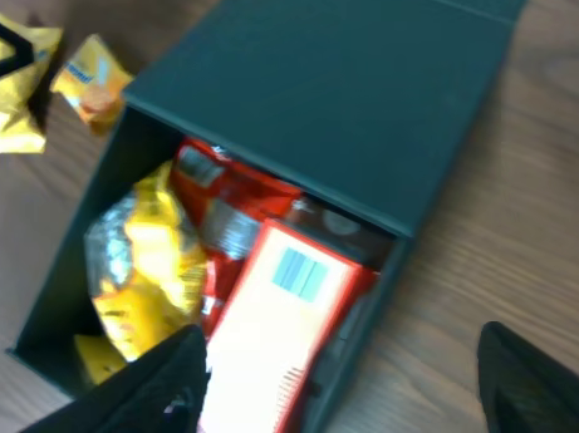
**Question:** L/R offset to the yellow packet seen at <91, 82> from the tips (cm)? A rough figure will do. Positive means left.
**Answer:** 20

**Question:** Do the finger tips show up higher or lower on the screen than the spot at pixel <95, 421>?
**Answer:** higher

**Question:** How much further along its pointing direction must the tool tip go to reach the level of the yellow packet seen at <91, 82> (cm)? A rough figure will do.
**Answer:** 27

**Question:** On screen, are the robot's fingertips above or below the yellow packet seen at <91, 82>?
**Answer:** below

